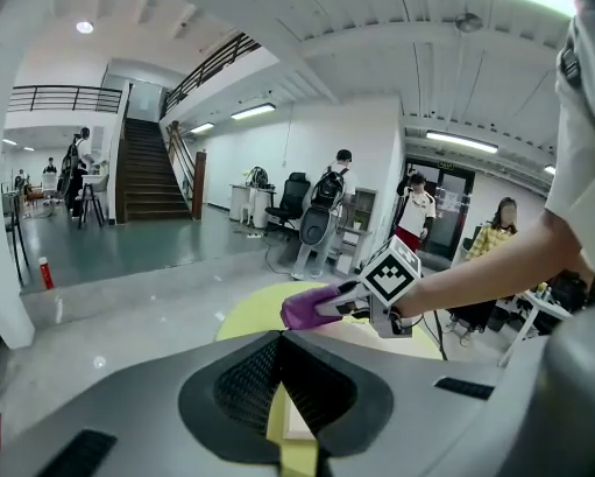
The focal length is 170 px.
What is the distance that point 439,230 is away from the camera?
3872mm

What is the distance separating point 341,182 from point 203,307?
1929 millimetres

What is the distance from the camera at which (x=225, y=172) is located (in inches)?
173.29

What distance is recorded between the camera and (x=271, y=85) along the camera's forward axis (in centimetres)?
243.4

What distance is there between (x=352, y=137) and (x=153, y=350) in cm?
338.8

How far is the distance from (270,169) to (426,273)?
3909mm

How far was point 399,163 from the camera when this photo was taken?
119.10 inches

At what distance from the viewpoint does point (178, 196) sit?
10.095 ft

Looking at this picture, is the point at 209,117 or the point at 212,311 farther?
the point at 209,117

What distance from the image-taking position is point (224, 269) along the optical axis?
1.77 m

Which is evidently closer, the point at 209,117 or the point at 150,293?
the point at 150,293

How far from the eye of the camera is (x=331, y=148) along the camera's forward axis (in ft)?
8.93

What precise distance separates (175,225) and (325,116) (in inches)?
121.60

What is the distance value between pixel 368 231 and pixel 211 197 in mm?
4575

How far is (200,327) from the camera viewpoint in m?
1.14

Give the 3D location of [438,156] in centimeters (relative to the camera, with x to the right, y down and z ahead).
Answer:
(324.2, -186.8, 329.3)

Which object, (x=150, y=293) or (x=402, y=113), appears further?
(x=402, y=113)

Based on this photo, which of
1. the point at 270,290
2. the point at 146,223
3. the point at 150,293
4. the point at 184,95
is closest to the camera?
the point at 270,290

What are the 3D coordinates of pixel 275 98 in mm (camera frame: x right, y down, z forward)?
(-383, -2731, 2903)

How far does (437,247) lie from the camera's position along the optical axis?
12.881 feet

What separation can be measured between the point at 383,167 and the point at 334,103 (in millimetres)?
1344

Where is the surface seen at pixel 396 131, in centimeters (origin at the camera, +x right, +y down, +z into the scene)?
(146.9, -157.0, 221.0)

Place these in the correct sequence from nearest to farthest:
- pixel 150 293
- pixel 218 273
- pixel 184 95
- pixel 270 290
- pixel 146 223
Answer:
pixel 270 290
pixel 150 293
pixel 218 273
pixel 146 223
pixel 184 95
